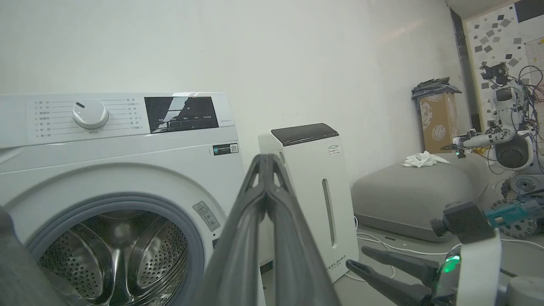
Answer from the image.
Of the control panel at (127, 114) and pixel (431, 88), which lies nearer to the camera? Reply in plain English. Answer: The control panel at (127, 114) is nearer the lens.
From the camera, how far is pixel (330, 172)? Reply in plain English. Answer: 96.9 centimetres, roughly.
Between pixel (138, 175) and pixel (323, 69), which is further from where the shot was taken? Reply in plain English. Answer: It's pixel (323, 69).
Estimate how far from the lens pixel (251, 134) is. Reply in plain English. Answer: 114.0 centimetres.
